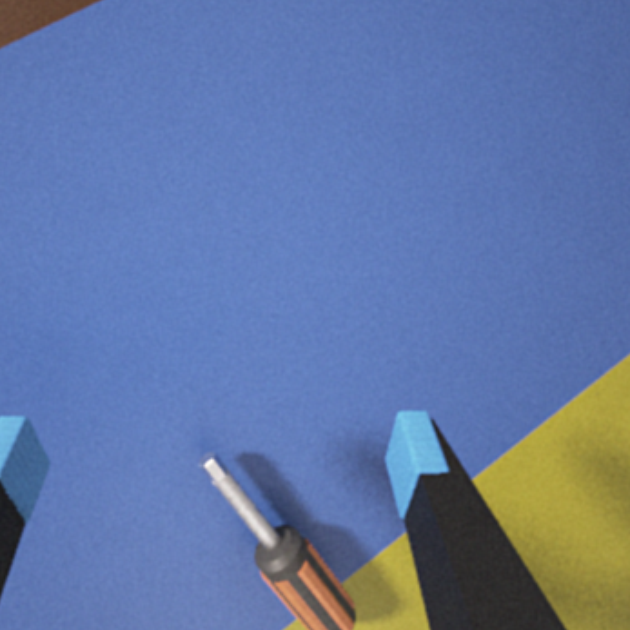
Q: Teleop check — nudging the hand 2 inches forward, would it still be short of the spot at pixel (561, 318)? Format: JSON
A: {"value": true}
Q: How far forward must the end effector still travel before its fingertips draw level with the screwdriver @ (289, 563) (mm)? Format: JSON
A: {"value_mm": 22}
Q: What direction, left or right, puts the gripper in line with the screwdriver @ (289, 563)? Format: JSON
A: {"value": "right"}
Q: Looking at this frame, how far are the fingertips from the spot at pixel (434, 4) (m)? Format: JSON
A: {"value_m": 0.195}
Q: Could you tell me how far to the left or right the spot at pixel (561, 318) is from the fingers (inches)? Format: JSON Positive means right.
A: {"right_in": 6.9}
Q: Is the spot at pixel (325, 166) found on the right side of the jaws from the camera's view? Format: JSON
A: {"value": true}
